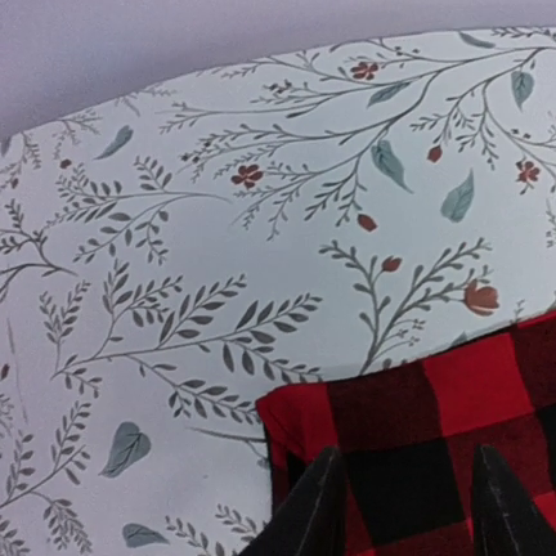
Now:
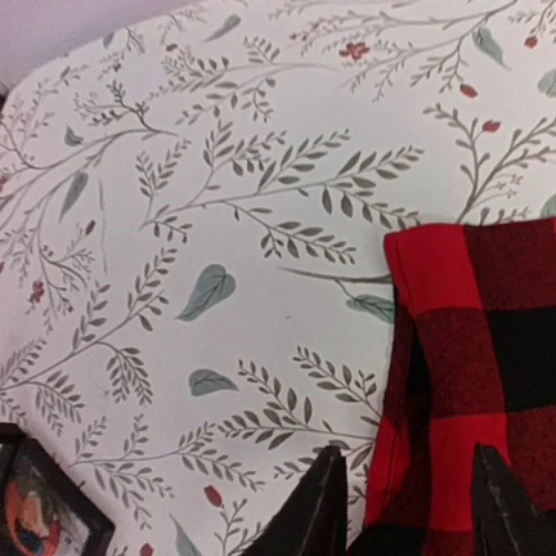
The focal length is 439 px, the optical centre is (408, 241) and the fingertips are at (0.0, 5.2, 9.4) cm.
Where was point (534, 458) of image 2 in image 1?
out of view
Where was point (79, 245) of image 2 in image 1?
out of view
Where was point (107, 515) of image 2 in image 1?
out of view
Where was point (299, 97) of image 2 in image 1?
[192, 235]
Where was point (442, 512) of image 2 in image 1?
out of view
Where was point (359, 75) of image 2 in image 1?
[253, 207]
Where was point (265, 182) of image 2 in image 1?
[166, 335]
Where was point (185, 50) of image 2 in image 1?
[79, 169]
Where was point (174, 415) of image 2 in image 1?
out of view
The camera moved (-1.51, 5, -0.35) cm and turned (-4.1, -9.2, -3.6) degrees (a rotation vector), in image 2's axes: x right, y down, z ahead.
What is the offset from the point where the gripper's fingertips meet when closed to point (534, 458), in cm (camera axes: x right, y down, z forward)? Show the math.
In image 1: out of view, so can't triangulate
Estimated depth ≈ 14.1 cm
Right of the camera ≈ 4.6 cm
Down from the camera ≈ 7.9 cm
From the fingertips = (right, down, depth) − fingertips = (4.6, 7.9, 14.1) − (0.0, 5.2, 9.4) = (4.6, 2.7, 4.7) cm
Between the fingers? no
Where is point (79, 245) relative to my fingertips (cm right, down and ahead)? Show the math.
In image 1: out of view, so can't triangulate
Estimated depth ≈ 18.9 cm
Right of the camera ≈ -17.5 cm
Down from the camera ≈ 0.2 cm
From the fingertips = (right, down, depth) − fingertips = (-17.5, 0.2, 18.9) − (0.0, 5.2, 9.4) = (-17.5, -5.0, 9.5) cm
Between the fingers? no
